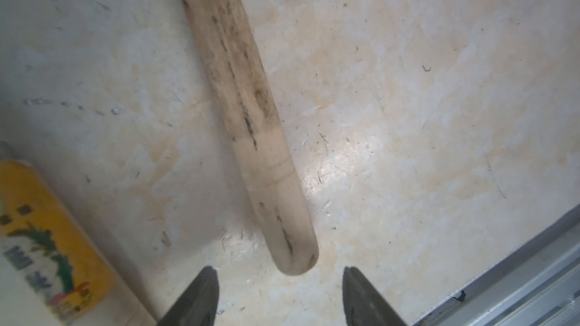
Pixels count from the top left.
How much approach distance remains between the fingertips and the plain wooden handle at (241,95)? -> approximately 1.5 centimetres
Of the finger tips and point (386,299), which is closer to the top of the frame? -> the finger tips
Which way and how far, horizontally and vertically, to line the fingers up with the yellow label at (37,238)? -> left: 8.8 centimetres, then up: 2.5 centimetres
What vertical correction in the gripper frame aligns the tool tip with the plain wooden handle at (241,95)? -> up: 6.9 centimetres
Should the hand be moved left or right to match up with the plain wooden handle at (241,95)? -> left
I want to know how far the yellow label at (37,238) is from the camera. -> approximately 8.1 centimetres
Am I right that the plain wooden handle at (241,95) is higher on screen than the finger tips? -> yes
